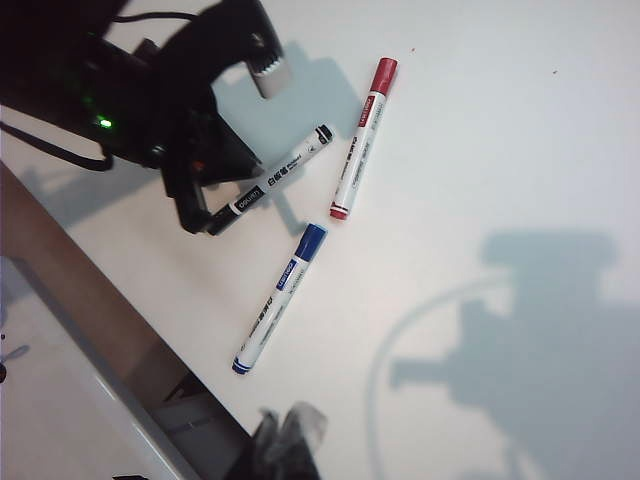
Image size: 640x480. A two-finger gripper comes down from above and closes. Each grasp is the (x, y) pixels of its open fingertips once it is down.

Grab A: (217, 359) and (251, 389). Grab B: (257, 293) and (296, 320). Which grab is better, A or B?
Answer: B

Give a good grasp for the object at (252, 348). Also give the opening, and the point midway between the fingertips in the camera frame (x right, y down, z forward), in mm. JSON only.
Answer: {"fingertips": [[264, 289], [298, 310]], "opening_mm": 37, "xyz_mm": [-40, 54, 402]}

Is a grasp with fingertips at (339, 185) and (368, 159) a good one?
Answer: No

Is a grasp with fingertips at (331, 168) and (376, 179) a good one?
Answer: Yes

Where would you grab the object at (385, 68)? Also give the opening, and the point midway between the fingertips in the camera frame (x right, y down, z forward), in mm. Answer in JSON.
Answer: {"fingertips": [[345, 136], [384, 146]], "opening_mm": 37, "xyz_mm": [34, -85, 400]}

